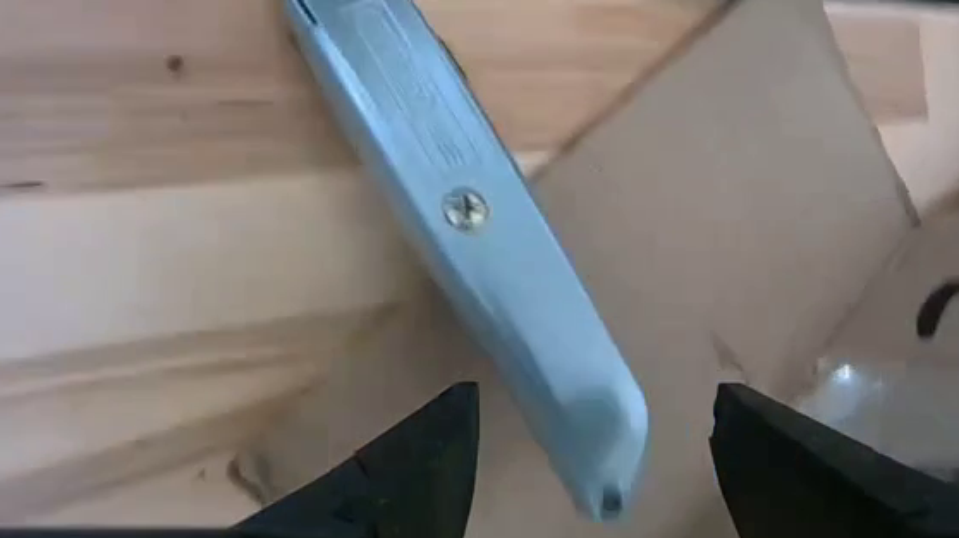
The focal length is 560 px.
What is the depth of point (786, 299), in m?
0.218
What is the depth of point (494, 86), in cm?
16.2
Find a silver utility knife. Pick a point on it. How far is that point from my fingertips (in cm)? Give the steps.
Where the fingertips would meet: at (599, 406), depth ≈ 10.9 cm
Silver utility knife: at (463, 224), depth ≈ 12.2 cm
Ahead = object depth - fingertip depth = 12.2 - 10.9 = 1.3 cm
Right of the fingertips ≈ -2.8 cm
Down from the fingertips ≈ -3.8 cm
Straight-line distance = √(ahead² + right² + down²) = √(1.3² + (-2.8)² + (-3.8)²) = 4.9 cm
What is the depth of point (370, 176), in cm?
14.6
